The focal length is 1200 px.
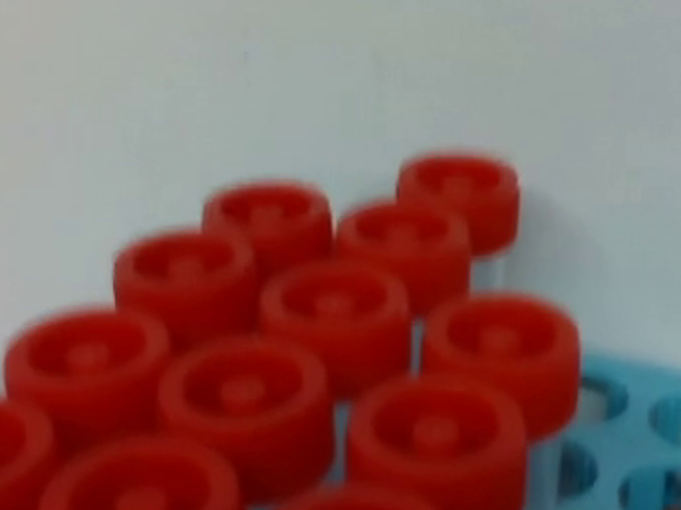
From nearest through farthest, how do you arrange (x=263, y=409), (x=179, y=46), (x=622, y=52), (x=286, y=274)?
(x=263, y=409) → (x=286, y=274) → (x=622, y=52) → (x=179, y=46)

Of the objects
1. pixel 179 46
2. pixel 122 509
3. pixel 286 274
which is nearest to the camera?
pixel 122 509

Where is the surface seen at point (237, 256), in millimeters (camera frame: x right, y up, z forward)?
(-20, 0, 230)

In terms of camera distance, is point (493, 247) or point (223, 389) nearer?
point (223, 389)

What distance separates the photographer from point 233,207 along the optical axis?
25.9cm

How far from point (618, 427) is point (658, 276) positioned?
0.040 metres

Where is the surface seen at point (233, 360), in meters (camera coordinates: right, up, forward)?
(-0.018, -0.018, 0.200)

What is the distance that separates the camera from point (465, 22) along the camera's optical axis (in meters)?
0.278

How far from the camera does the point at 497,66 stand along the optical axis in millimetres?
279

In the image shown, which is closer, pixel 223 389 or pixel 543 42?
pixel 223 389

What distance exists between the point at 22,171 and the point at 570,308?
0.539ft

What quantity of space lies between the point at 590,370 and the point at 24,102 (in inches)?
6.82

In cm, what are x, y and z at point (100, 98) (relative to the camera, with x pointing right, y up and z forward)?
(-6.5, 4.3, 33.1)

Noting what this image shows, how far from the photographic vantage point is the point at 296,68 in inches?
11.85

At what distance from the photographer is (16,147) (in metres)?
0.351

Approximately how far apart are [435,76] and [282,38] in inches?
1.60

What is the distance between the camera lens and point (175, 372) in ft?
0.643

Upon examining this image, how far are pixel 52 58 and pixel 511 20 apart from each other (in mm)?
131

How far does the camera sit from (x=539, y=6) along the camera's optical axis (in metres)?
0.269

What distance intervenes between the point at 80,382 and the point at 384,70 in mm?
127

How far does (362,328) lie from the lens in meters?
0.209

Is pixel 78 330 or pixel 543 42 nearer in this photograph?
pixel 78 330

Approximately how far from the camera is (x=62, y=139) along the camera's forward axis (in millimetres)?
343
